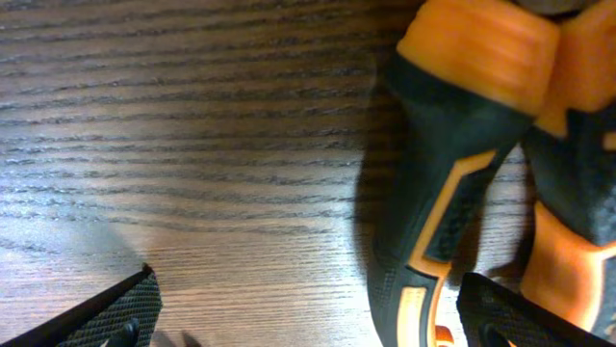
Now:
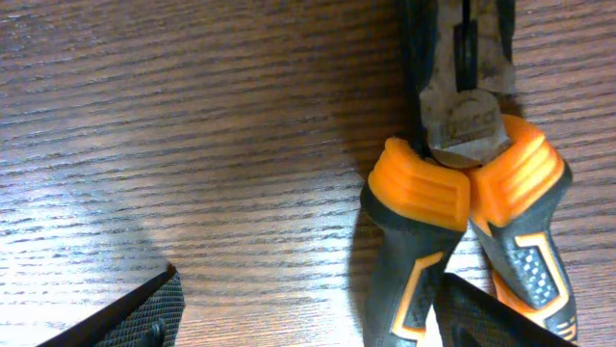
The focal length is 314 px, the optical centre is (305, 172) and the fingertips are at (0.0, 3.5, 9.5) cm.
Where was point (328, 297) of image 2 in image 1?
[329, 227]
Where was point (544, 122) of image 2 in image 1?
out of view
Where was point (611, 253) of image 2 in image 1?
out of view
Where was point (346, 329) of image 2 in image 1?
[347, 268]
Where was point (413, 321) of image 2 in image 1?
[438, 251]
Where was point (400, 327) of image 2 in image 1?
[420, 259]
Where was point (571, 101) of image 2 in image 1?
out of view
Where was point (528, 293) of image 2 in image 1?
[595, 222]
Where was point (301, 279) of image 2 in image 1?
[297, 202]
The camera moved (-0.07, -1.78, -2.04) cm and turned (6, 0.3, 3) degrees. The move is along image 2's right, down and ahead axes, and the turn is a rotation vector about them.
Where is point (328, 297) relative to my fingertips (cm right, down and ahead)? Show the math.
Match in image 1: (329, 227)
Lens distortion: small
Corrected for the turn = (329, 227) rotated by (-6, -0.3, -3) degrees = (332, 260)
Parallax in y = 260 - 297 = -37 px
Pixels from centre = 260 - 172 = 88 px
Depth = (focal length · move down - pixels from centre · move ahead) / parallax = (314 · (-1.78) - 88 · (-2.04)) / (-37) = (-558.92 - (-179.52)) / (-37) = -379.4 / (-37) = 10.3 cm
Right of the camera = (x - centre x) · depth / focal length = (328 - 305) · 10.3 / 314 = 0.8 cm
Down from the camera = (y - centre y) · depth / focal length = (297 - 172) · 10.3 / 314 = 4.1 cm
Offset = (right, down, depth) - fingertips = (0.8, 4.1, 10.3) - (0.0, 3.5, 9.5) = (0.8, 0.6, 0.8) cm
Would closing now pinch that exact spot? yes
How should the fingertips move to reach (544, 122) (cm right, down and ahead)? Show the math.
Match in image 1: out of view, so can't triangulate
Depth ≈ 7.8 cm
Right of the camera = (x - centre x) · depth / focal length = (544 - 305) · 7.8 / 314 = 5.9 cm
Down from the camera = (y - centre y) · depth / focal length = (122 - 172) · 7.8 / 314 = -1.2 cm
Offset = (right, down, depth) - fingertips = (5.9, -1.2, 7.8) - (0.0, 3.5, 9.5) = (5.9, -4.7, -1.7) cm
Would closing now pinch that exact spot? no
